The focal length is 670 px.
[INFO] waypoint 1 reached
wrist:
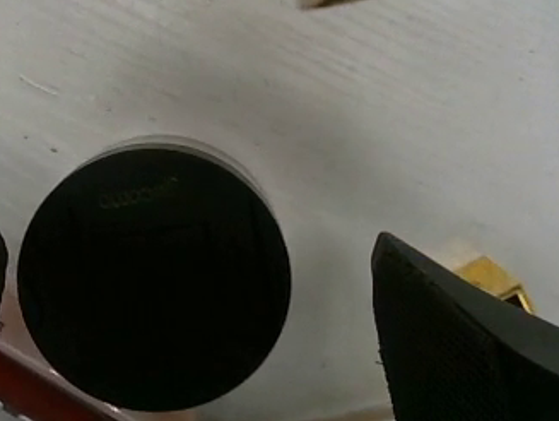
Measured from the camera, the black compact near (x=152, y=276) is 15.0 cm away.
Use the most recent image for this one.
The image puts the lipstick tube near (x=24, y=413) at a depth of 17.0 cm.
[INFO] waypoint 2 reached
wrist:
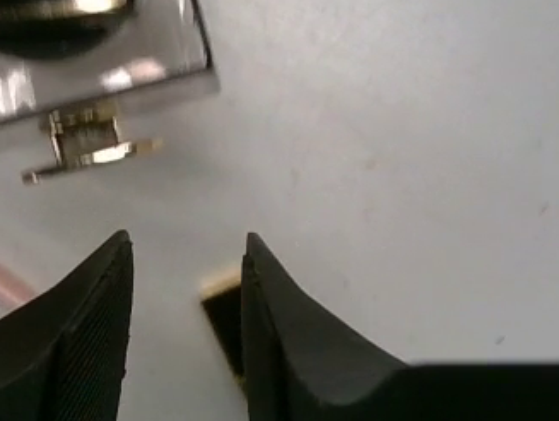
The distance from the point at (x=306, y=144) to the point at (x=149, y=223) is 7.7 cm.
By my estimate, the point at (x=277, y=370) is 8.1 cm from the camera.
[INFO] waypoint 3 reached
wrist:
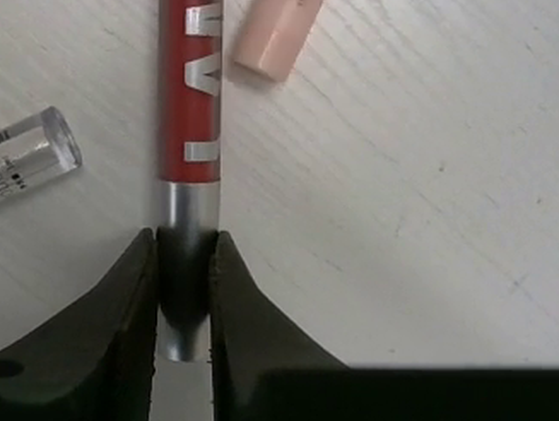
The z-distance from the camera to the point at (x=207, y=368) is 15.7 cm.
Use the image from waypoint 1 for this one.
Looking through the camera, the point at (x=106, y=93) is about 16.6 cm away.
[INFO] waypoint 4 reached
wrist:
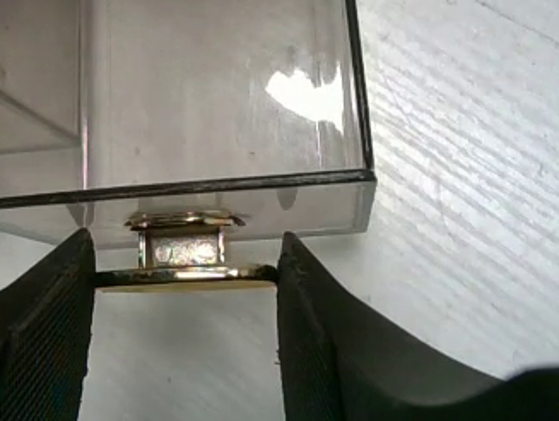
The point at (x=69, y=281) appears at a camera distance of 11.6 cm.
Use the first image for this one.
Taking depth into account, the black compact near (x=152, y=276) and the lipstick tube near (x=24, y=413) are 5.7 cm apart.
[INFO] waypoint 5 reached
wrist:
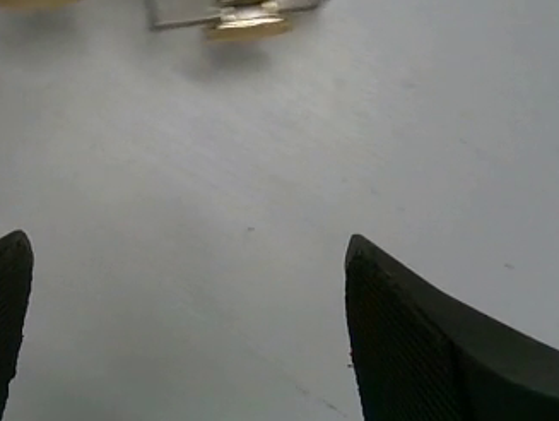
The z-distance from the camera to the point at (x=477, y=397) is 7.7 cm.
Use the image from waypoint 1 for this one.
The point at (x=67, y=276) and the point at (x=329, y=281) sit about 6.9 cm from each other.
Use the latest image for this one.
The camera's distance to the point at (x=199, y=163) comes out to 29.6 cm.
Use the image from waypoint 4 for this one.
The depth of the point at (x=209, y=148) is 19.2 cm.
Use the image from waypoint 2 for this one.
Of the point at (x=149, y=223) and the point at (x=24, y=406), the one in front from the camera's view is the point at (x=24, y=406).
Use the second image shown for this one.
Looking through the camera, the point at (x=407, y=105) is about 29.5 cm away.
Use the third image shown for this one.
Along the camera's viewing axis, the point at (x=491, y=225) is 16.3 cm out.
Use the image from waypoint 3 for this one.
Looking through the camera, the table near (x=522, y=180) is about 16.3 cm away.
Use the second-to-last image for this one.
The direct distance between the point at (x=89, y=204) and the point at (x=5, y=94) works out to 4.4 cm.
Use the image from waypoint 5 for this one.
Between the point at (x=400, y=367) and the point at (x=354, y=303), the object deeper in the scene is the point at (x=354, y=303).
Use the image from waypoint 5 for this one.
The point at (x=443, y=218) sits 31.5 cm from the camera.
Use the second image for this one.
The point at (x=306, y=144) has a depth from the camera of 29.3 cm.
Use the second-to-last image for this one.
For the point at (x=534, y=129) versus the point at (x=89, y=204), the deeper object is the point at (x=534, y=129).
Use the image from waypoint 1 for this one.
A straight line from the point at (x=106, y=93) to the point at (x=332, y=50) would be 5.8 cm long.
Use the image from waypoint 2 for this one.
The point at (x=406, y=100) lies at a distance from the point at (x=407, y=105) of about 0.2 cm.
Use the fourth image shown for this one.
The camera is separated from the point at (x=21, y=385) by 8.9 cm.
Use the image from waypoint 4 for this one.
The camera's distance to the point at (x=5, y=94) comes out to 15.0 cm.
